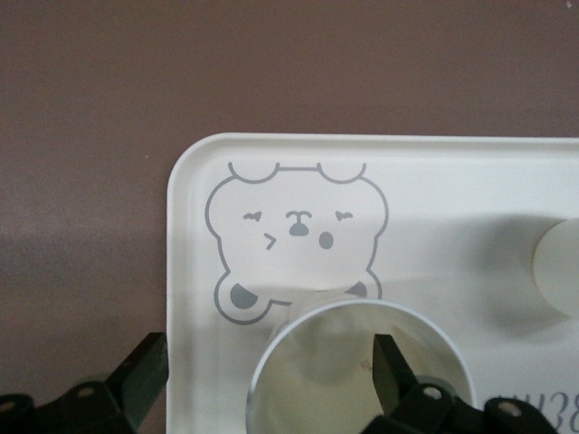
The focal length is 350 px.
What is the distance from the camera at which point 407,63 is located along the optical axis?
21.1 centimetres

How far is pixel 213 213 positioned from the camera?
195 mm

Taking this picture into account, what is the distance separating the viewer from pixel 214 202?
195 mm

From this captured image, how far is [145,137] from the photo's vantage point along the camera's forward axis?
0.20m

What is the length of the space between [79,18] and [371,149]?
0.604 feet

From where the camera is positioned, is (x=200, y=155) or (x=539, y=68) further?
(x=539, y=68)

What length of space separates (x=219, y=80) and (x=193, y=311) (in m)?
0.13

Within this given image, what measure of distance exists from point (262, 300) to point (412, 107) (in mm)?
144

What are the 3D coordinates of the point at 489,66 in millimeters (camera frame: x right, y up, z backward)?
(122, 96, -215)

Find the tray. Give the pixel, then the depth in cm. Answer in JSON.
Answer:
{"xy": [453, 200], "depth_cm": 20.6}

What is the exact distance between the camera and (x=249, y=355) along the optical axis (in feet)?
0.63

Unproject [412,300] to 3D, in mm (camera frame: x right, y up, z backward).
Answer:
(69, -46, -201)

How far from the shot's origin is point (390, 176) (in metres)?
0.20

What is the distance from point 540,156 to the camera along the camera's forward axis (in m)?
0.21

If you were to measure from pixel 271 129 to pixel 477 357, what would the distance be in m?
0.18

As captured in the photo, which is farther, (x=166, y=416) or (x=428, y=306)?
(x=428, y=306)

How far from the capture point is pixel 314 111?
0.675ft
